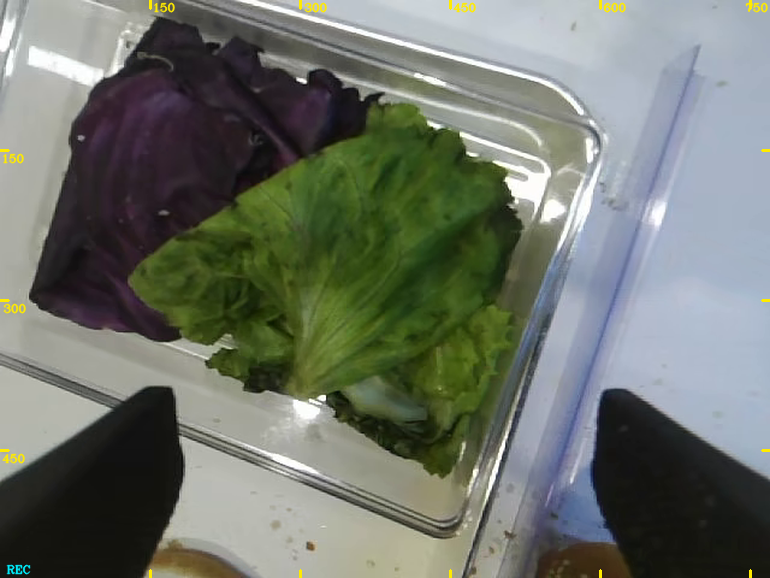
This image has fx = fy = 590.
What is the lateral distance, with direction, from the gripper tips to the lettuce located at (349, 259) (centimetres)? left by 1.2 centimeters
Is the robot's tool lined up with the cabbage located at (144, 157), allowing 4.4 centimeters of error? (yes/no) no
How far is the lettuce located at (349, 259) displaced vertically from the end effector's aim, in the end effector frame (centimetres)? up by 0.7 centimeters
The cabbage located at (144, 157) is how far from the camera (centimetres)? around 19.7 centimeters
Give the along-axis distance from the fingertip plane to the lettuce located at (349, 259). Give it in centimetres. around 8.3 centimeters
